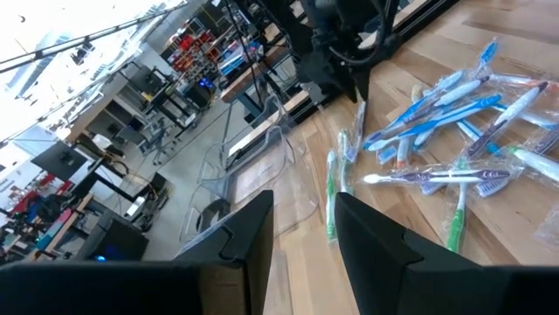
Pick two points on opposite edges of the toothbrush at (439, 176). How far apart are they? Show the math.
Actual span: about 18.1 cm
Edges: (363, 179), (509, 174)
Span in pixels = sqrt((509 - 363)^2 + (179 - 174)^2) = 146 px
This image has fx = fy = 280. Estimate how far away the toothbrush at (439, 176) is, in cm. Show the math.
Distance from the camera = focal length * actual span / span in pixels = 280 * 18.1 / 146 = 34.7 cm
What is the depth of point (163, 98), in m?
5.865
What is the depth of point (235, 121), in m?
4.373
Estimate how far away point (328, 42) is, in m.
0.448
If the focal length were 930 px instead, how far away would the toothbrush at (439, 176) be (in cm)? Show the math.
Distance from the camera = focal length * actual span / span in pixels = 930 * 18.1 / 146 = 115.3 cm
